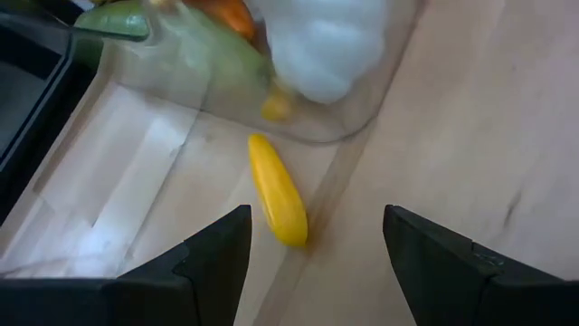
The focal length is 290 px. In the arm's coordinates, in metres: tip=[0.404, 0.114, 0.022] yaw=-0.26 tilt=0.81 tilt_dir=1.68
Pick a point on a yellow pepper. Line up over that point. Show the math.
Yellow pepper: at (282, 204)
Going straight down, the gripper lands at: (337, 230)
Error right in the image ≈ -0.023 m
Error up in the image ≈ 0.012 m
Image right, in the arm's axes = (cos(yaw), sin(yaw)) = (cos(-0.26), sin(-0.26)) = (0.966, -0.257)
Image up, in the arm's axes = (-sin(yaw), cos(yaw)) = (0.257, 0.966)
Move = error right * image right + error up * image up = -0.023 * (0.966, -0.257) + 0.012 * (0.257, 0.966) = (-0.019, 0.018) m
Target = tip + move = (0.404, 0.114) + (-0.019, 0.018) = (0.385, 0.132) m
Distance to move = sqrt((-0.019)^2 + 0.018^2) = 0.026 m
Lined up before the move (within 0.02 m)? 0.026 >= 0.02, so no
